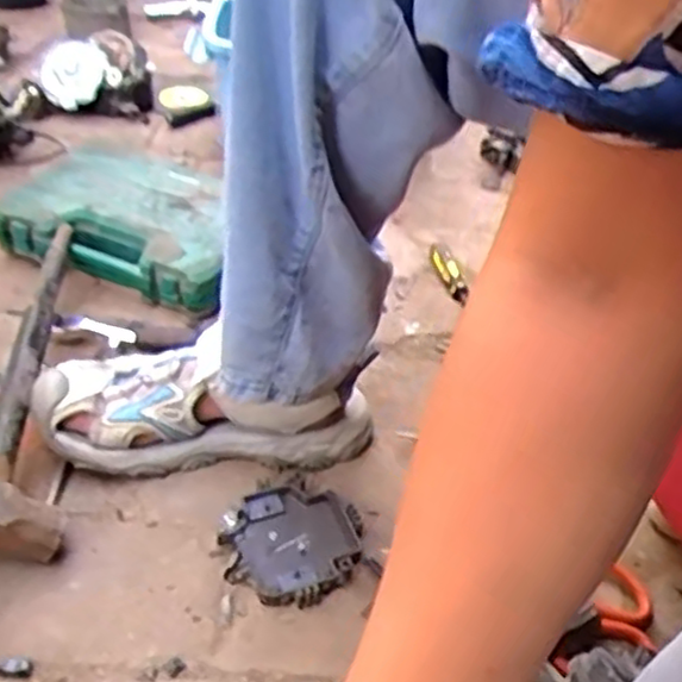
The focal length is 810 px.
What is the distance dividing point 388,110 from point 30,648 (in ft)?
1.315

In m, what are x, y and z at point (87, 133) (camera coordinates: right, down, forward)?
(-0.314, -0.256, 1.025)

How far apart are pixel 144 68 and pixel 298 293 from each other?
72.0cm

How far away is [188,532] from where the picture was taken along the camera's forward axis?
602 millimetres

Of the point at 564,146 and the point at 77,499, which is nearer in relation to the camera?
the point at 564,146

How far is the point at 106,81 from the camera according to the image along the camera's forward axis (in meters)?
1.110

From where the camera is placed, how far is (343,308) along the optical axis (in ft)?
1.858

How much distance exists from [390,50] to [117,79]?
81.0cm

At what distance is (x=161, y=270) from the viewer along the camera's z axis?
78.7cm

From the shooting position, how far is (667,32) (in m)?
0.204

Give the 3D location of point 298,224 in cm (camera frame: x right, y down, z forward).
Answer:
(-2.6, -7.1, 49.8)

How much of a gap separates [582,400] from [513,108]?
21.8 centimetres

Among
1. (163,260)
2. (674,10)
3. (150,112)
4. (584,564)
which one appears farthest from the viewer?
(150,112)

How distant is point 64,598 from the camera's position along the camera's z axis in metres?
0.553

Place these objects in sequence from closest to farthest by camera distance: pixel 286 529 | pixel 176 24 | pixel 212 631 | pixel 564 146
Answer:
pixel 564 146 < pixel 212 631 < pixel 286 529 < pixel 176 24

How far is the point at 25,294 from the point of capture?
2.737 feet

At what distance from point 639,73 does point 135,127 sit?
37.67 inches

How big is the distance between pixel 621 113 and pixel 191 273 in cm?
59.1

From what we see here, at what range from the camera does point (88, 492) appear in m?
0.617

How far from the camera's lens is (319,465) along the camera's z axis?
664 millimetres

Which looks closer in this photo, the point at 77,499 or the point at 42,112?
the point at 77,499

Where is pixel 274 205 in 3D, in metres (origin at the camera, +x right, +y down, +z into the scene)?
(-0.039, -0.079, 0.478)

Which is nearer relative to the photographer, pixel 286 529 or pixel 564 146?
pixel 564 146
